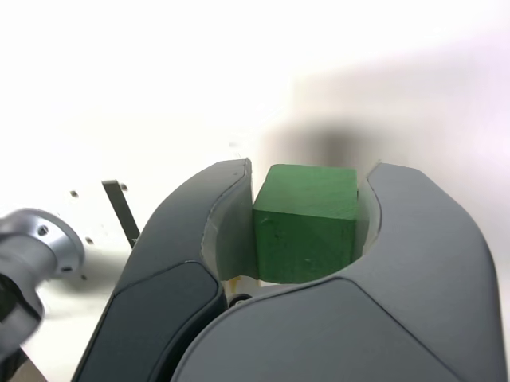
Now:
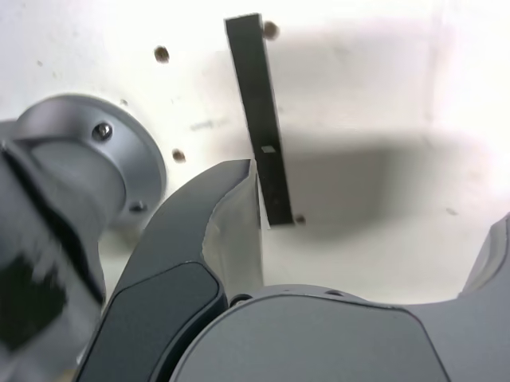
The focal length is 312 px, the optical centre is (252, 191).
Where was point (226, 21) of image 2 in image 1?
[102, 182]
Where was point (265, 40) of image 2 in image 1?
[122, 191]
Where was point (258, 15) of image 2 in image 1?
[117, 180]
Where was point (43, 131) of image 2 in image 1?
[11, 229]
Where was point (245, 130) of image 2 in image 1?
[121, 229]
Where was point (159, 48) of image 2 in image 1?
[72, 191]
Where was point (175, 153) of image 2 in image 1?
[87, 239]
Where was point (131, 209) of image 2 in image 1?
[63, 269]
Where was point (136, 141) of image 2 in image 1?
[63, 234]
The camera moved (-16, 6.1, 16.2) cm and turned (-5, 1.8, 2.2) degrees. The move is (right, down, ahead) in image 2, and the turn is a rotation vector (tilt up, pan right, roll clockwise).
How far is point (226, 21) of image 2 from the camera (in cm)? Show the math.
Match in image 1: (102, 182)
Lens distortion: small
Corrected for the turn = (102, 182) rotated by (5, -1.8, -2.2) degrees = (88, 160)
Shift in y = 160 - 21 = 139 px
Pixels from centre = 160 - 191 = -31 px
Depth = (focal length * move down - pixels from centre * move ahead) / shift = (312 * 6.1 - (-31) * 16.2) / 139 = (1903.2 - (-502.2)) / 139 = 2405.4 / 139 = 17.3 cm
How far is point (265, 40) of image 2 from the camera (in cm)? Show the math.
Match in image 1: (122, 191)
Lens distortion: small
Corrected for the turn = (122, 191) rotated by (5, -1.8, -2.2) degrees = (109, 169)
Shift in x = 109 - 265 = -156 px
Pixels from centre = 109 - 252 = -143 px
Depth = (focal length * move right - pixels from centre * move ahead) / shift = (312 * (-16) - (-143) * 16.2) / (-156) = (-4992 - (-2316.6)) / (-156) = -2675.4 / (-156) = 17.2 cm
